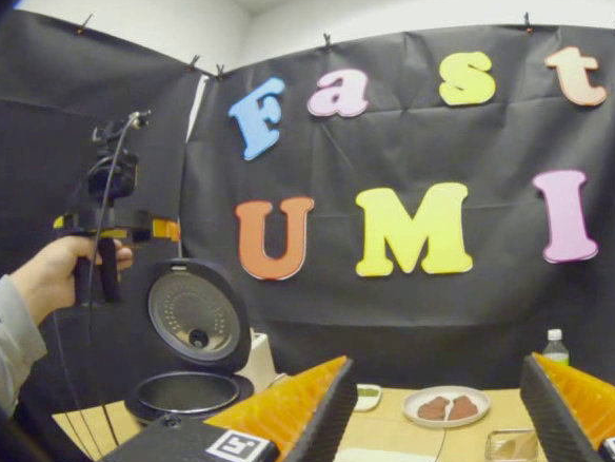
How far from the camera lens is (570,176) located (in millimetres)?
716

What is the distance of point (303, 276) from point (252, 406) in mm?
983

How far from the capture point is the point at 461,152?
0.91 meters

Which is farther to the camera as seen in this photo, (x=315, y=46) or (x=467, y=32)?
(x=315, y=46)

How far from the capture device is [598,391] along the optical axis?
0.237ft

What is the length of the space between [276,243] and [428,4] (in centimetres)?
157.1

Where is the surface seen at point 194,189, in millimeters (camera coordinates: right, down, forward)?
(-462, -177, 1296)

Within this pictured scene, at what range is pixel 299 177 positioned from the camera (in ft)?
3.76

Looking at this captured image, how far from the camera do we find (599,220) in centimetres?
66.6

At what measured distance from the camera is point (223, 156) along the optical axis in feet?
4.28

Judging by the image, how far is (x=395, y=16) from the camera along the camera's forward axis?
146.0 cm

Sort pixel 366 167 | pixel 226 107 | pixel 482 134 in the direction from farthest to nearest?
pixel 226 107 > pixel 366 167 > pixel 482 134

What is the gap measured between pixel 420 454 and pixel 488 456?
173 millimetres

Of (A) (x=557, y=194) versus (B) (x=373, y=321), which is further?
(B) (x=373, y=321)

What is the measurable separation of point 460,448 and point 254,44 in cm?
249.3

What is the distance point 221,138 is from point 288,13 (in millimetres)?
1383

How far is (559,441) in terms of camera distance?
66mm

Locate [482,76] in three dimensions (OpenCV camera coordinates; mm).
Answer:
(524, -584, 895)

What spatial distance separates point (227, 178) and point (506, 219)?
99.0 centimetres

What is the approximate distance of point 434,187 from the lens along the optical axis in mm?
939

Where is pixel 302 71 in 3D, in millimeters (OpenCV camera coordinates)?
(-68, -694, 1212)

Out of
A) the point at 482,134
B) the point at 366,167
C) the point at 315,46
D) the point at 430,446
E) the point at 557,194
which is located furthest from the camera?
the point at 315,46

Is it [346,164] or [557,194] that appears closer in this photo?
[557,194]
